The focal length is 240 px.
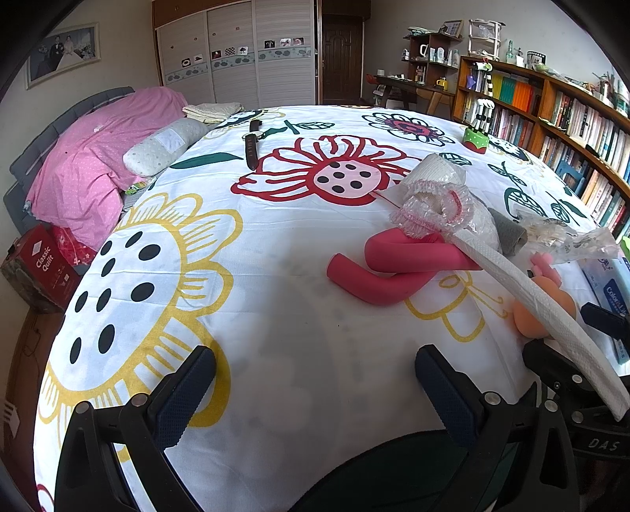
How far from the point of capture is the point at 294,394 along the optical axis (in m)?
0.100

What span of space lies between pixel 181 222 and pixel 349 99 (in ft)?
15.596

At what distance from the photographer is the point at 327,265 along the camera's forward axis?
14.6 centimetres

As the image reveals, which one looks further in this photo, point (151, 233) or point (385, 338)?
point (151, 233)

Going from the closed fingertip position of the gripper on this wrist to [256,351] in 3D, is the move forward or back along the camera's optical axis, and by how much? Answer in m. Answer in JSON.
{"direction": "back", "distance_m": 0.018}

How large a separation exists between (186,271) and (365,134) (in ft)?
0.920

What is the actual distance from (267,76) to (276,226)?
354.0 cm

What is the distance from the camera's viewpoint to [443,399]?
7.7cm

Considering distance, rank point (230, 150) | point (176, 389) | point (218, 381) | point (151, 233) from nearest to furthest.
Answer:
point (176, 389) → point (218, 381) → point (151, 233) → point (230, 150)

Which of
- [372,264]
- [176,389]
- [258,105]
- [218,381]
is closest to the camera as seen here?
[176,389]

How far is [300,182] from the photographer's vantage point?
20.4 cm

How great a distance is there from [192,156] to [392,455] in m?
0.365

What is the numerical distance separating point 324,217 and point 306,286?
6.3 centimetres

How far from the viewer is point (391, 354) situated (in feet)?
0.364

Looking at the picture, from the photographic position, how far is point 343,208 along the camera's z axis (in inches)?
7.09

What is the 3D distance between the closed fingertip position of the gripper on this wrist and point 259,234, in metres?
0.083

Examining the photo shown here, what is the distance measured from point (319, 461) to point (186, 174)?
0.290 metres

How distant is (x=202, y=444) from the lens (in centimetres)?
8.1

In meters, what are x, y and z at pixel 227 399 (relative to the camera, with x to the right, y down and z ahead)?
(-0.041, 0.056, 0.097)

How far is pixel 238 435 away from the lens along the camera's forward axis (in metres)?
0.086

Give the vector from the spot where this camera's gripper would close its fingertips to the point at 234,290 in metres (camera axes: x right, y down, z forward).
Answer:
(-0.047, -0.027, 0.004)

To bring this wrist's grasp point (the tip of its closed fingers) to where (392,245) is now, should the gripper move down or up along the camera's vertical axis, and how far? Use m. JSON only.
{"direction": "up", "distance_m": 0.052}

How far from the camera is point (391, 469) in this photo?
76 mm

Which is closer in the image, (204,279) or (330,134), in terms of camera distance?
(204,279)

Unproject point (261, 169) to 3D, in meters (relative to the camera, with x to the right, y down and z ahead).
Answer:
(-0.055, -0.108, 0.223)

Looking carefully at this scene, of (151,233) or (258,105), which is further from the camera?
(258,105)

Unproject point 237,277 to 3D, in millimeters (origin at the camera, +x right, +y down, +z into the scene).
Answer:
(-48, 0, 141)
